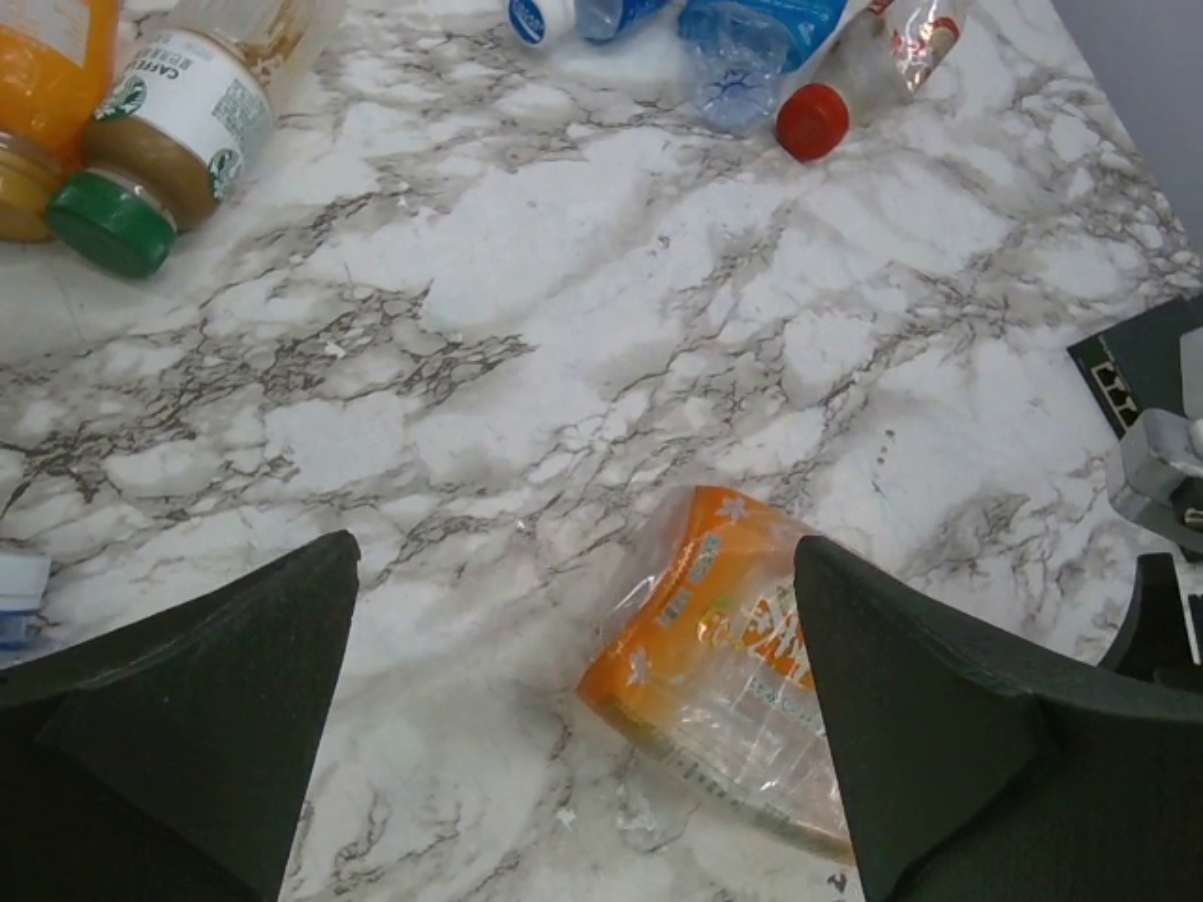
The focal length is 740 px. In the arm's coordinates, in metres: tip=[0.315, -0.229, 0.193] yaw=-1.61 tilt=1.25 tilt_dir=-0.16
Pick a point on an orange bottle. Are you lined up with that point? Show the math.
Orange bottle: at (57, 42)
Where the gripper would land, going straight down: (450, 645)
Offset right in the image ~ -0.170 m
Offset up in the image ~ 0.208 m
Image right, in the arm's axes = (cos(yaw), sin(yaw)) = (cos(-1.61), sin(-1.61)) = (-0.039, -0.999)
Image up, in the arm's axes = (-sin(yaw), cos(yaw)) = (0.999, -0.039)
Move = offset right * image right + offset up * image up = -0.170 * (-0.039, -0.999) + 0.208 * (0.999, -0.039) = (0.214, 0.162) m
Target = tip + move = (0.315, -0.229) + (0.214, 0.162) = (0.529, -0.067) m
Length of the move = sqrt(0.214**2 + 0.162**2) = 0.268 m
Lined up (within 0.02 m)? 0.268 >= 0.02, so no
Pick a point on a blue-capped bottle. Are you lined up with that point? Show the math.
Blue-capped bottle: at (745, 46)
Where the gripper would land, going straight down: (450, 645)
Offset right in the image ~ 0.129 m
Offset up in the image ~ 0.321 m
Image right, in the arm's axes = (cos(yaw), sin(yaw)) = (cos(-1.61), sin(-1.61)) = (-0.039, -0.999)
Image up, in the arm's axes = (-sin(yaw), cos(yaw)) = (0.999, -0.039)
Move = offset right * image right + offset up * image up = 0.129 * (-0.039, -0.999) + 0.321 * (0.999, -0.039) = (0.316, -0.141) m
Target = tip + move = (0.315, -0.229) + (0.316, -0.141) = (0.631, -0.370) m
Length of the move = sqrt(0.316**2 + (-0.141)**2) = 0.346 m
Lined up (within 0.02 m)? 0.346 >= 0.02, so no
